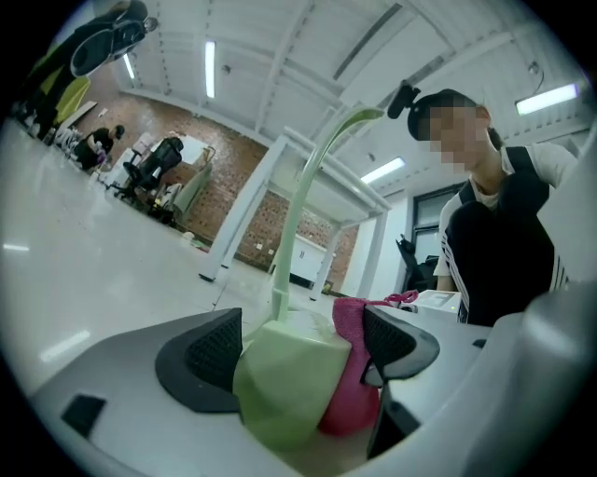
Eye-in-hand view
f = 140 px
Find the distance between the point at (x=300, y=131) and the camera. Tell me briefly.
Close to 2.66 m.
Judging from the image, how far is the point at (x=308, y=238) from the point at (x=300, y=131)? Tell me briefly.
Around 2.37 m, point to point.
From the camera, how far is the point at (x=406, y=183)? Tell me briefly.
Roughly 2.69 m.
